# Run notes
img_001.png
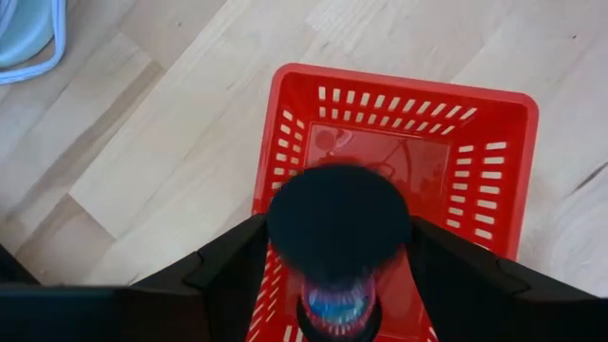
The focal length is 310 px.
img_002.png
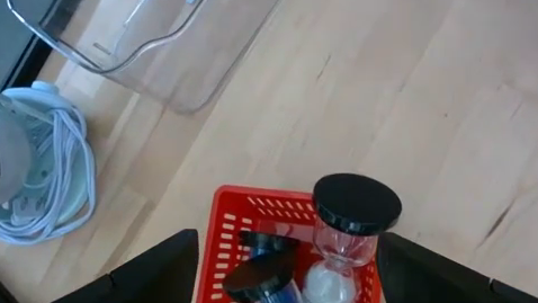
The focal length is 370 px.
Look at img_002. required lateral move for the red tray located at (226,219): left
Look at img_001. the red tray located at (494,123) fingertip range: 0.095 m
